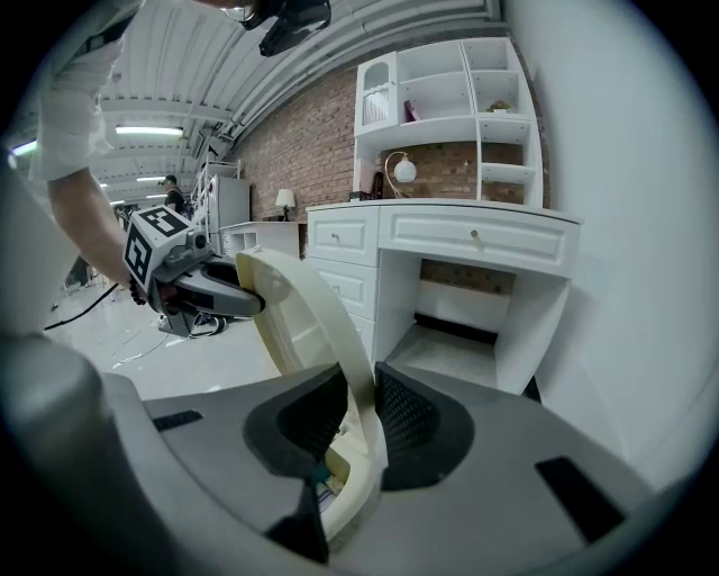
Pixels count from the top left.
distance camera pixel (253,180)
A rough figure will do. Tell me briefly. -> Relative to the camera, pixel (253,180) sits at a depth of 88 in.
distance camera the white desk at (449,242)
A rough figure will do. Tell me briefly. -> Relative to the camera, the white desk at (449,242) sits at a depth of 18 in.
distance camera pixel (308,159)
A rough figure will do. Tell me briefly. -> Relative to the camera, pixel (308,159) sits at a depth of 61 in.
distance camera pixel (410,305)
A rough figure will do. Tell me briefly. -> Relative to the camera, pixel (410,305) sits at a depth of 43 in.
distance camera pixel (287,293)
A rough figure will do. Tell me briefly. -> Relative to the camera, pixel (287,293) sits at a depth of 6 in.
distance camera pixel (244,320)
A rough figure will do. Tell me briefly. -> Relative to the camera, pixel (244,320) sits at a depth of 45 in.
